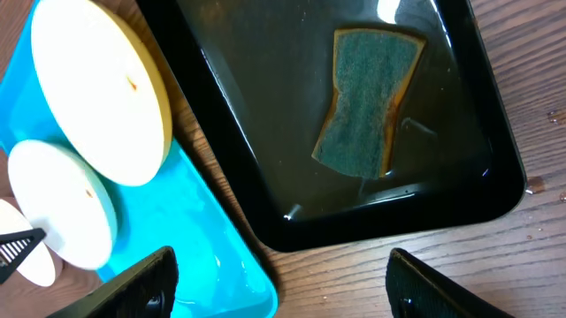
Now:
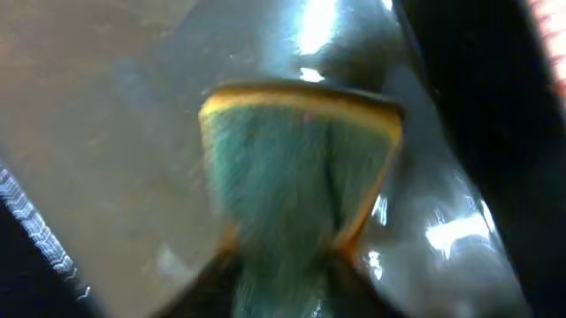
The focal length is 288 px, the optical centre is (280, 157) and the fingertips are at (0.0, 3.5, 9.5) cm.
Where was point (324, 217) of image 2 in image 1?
[384, 83]
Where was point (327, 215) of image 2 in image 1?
[385, 81]
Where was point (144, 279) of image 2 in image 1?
[288, 120]
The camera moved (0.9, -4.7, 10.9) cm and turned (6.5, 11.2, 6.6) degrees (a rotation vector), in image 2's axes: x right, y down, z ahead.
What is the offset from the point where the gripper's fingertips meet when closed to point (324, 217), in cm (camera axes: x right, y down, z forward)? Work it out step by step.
In image 1: (384, 83)
Lens distortion: small
Corrected for the turn = (384, 83) rotated by (-6.5, -11.2, -6.6) degrees = (316, 112)
Shift in y = 112 - 217 = -105 px
Pixels from centre = 112 - 157 = -45 px
Depth = (focal length * move down - pixels from centre * move ahead) / shift = (288 * (-4.7) - (-45) * 10.9) / (-105) = (-1353.6 - (-490.5)) / (-105) = -863.1 / (-105) = 8.2 cm
Right of the camera = (x - centre x) * depth / focal length = (324 - 280) * 8.2 / 288 = 1.3 cm
Down from the camera = (y - centre y) * depth / focal length = (217 - 157) * 8.2 / 288 = 1.7 cm
Offset = (right, down, depth) - fingertips = (1.3, 1.7, 8.2) - (0.0, 3.5, 9.5) = (1.3, -1.8, -1.3) cm
Would closing now pinch that exact spot? no
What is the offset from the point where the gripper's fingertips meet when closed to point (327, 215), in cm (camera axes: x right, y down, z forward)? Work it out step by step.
In image 1: (385, 81)
Lens distortion: small
Corrected for the turn = (385, 81) rotated by (-6.5, -11.2, -6.6) degrees = (316, 110)
Shift in y = 110 - 215 = -105 px
Pixels from centre = 110 - 157 = -47 px
Depth = (focal length * move down - pixels from centre * move ahead) / shift = (288 * (-4.7) - (-47) * 10.9) / (-105) = (-1353.6 - (-512.3)) / (-105) = -841.3 / (-105) = 8.0 cm
Right of the camera = (x - centre x) * depth / focal length = (327 - 280) * 8.0 / 288 = 1.3 cm
Down from the camera = (y - centre y) * depth / focal length = (215 - 157) * 8.0 / 288 = 1.6 cm
Offset = (right, down, depth) - fingertips = (1.3, 1.6, 8.0) - (0.0, 3.5, 9.5) = (1.3, -1.9, -1.5) cm
Would closing now pinch that exact spot? no
